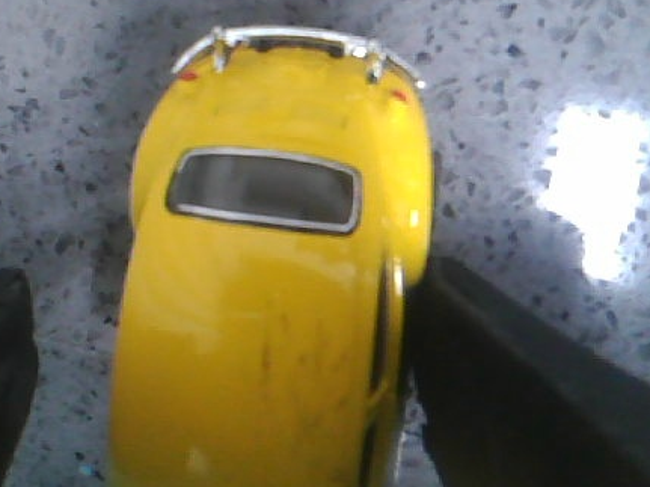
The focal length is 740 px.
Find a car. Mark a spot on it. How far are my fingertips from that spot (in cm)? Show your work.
Where the fingertips would meet: pixel (217, 354), depth: about 11.6 cm
Car: pixel (281, 202), depth: about 9.0 cm
Ahead = object depth - fingertip depth = 9.0 - 11.6 = -2.6 cm
Right of the fingertips: about 0.8 cm
Down from the fingertips: about -2.6 cm
Straight-line distance = sqrt(ahead^2 + right^2 + down^2) = sqrt((-2.6)^2 + 0.8^2 + (-2.6)^2) = 3.8 cm
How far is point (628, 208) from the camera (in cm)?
11.7
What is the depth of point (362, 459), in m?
0.089
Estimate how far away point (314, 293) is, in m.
0.087
